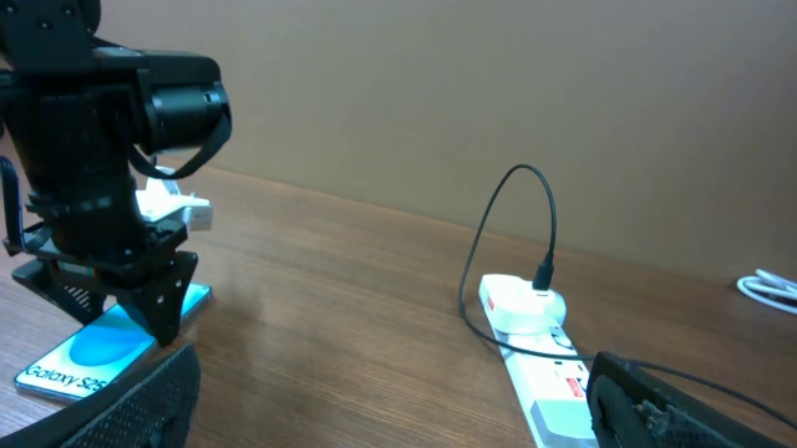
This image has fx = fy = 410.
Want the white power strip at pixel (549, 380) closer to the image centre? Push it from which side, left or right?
Right.
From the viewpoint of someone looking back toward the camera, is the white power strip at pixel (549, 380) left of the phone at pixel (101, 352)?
Yes.
